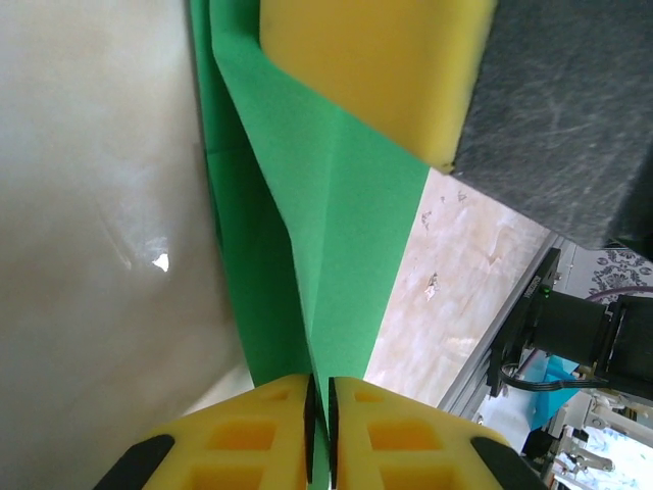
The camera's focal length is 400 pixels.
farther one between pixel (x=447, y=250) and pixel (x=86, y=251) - pixel (x=447, y=250)
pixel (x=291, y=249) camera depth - 0.096 m
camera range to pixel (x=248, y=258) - 0.090 m
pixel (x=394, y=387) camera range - 0.191 m
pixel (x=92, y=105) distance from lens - 0.062 m
